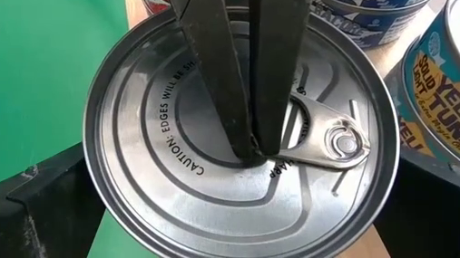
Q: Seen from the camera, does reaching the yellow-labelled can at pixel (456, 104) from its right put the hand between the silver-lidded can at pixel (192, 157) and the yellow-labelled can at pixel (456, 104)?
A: no
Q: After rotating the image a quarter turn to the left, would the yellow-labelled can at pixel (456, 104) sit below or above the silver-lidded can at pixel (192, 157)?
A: above
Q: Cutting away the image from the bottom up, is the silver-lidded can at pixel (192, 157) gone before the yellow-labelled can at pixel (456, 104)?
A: yes
